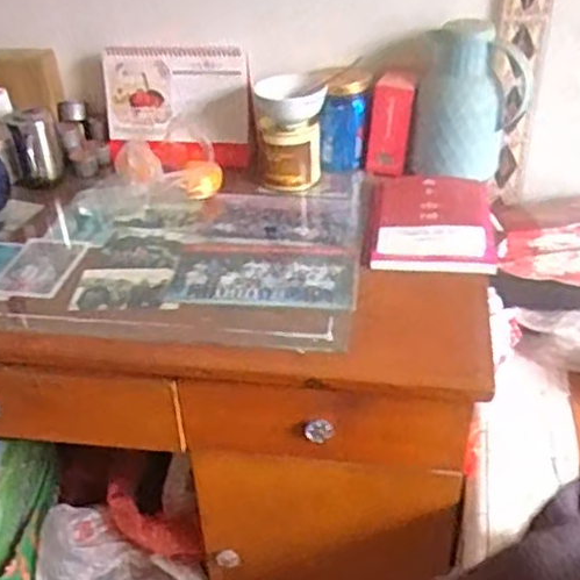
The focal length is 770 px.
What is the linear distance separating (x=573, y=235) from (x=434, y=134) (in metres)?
0.283

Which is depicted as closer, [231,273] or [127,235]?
[231,273]

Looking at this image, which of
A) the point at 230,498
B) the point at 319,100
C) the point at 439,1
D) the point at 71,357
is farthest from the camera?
the point at 439,1

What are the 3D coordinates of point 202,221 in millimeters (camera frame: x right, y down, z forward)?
(-136, -106, 1201)

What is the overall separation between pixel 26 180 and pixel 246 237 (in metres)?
0.439

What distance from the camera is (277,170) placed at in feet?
4.087

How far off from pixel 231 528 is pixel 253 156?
60.8cm

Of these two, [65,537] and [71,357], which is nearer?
[71,357]

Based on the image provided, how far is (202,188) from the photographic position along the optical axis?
1.231m

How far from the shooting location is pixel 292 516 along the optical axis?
1.094 meters

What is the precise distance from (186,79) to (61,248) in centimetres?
35.6

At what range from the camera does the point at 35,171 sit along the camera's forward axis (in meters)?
1.359

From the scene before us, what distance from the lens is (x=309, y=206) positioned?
122.0cm

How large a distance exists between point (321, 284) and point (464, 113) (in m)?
0.335

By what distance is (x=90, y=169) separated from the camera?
1.393 m

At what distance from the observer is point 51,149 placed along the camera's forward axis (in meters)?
1.351

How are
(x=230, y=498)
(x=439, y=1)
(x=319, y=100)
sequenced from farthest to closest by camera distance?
1. (x=439, y=1)
2. (x=319, y=100)
3. (x=230, y=498)

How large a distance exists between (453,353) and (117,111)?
0.790 m

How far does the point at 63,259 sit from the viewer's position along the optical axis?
3.798ft

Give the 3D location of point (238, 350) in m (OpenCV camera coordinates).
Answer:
(-0.064, 0.075, 0.957)

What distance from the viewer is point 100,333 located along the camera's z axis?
99.8cm

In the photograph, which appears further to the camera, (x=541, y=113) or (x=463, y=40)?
(x=541, y=113)

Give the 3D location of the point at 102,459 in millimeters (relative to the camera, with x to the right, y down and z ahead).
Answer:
(-354, 321, 1428)
